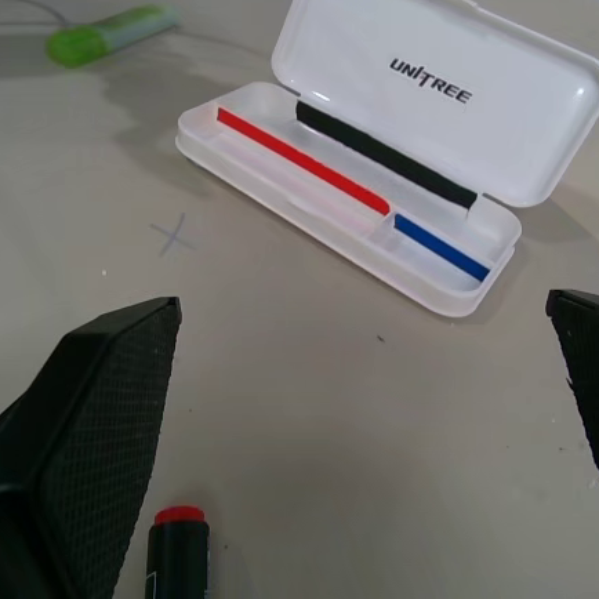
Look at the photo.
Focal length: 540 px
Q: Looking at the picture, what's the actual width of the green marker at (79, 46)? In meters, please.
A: It's about 0.024 meters across.
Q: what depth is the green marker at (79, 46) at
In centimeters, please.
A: It's roughly 36.9 centimeters from the lens.
